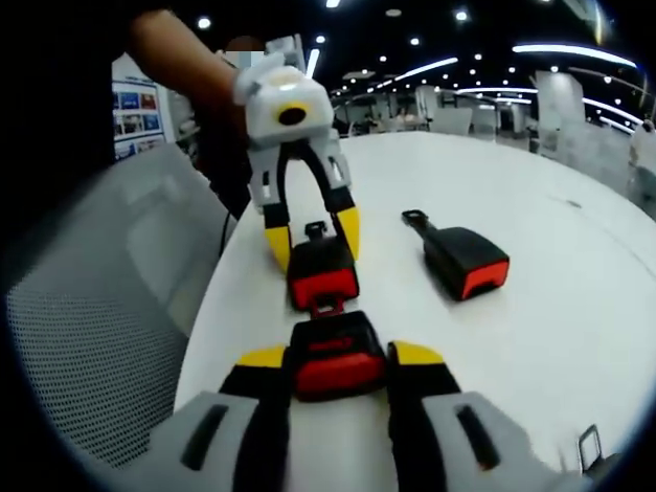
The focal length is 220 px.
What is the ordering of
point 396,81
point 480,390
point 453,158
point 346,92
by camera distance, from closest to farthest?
point 480,390 → point 453,158 → point 396,81 → point 346,92

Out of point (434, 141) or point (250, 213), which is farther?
point (434, 141)

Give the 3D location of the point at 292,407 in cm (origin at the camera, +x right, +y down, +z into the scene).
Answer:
(-2.0, 9.0, 9.8)

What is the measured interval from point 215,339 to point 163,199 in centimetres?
19.5

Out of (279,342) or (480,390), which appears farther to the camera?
(279,342)

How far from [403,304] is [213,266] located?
0.232m

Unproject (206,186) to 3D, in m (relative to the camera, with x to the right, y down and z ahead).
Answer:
(-0.209, -0.102, 0.331)

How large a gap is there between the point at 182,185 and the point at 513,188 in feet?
1.893

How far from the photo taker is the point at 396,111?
4.655 meters

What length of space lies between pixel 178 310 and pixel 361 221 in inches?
9.30

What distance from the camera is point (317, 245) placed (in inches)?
7.48

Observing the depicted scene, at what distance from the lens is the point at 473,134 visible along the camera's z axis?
13.190 feet

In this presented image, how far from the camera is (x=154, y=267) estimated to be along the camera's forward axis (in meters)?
0.172

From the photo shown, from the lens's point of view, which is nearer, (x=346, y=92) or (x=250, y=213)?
(x=250, y=213)

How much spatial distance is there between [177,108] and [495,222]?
269.8 cm

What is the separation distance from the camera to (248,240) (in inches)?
11.28

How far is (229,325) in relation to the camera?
15.9 cm

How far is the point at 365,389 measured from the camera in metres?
0.097

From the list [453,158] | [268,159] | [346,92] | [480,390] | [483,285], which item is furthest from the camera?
[346,92]

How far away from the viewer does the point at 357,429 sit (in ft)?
0.272

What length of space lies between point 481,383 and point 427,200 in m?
0.270

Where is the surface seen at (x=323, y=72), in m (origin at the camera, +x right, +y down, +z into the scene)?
(-0.116, -4.055, 4.004)

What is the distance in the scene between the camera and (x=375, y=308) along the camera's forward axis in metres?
0.154
